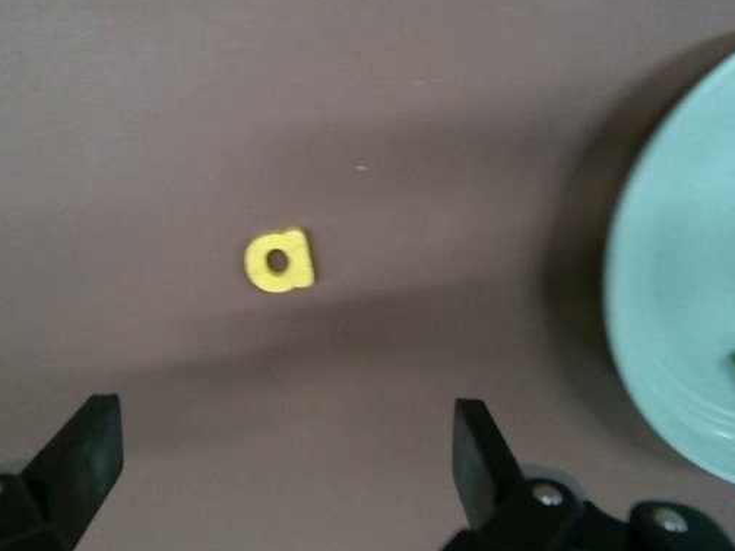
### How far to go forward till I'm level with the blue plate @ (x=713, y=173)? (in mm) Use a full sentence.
Along the tool axis, the blue plate @ (x=713, y=173) sits beyond the tool tip by 64 millimetres.

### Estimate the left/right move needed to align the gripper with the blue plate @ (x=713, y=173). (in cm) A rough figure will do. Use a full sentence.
Measured left/right from the fingertips, the blue plate @ (x=713, y=173) sits 16 centimetres to the right.

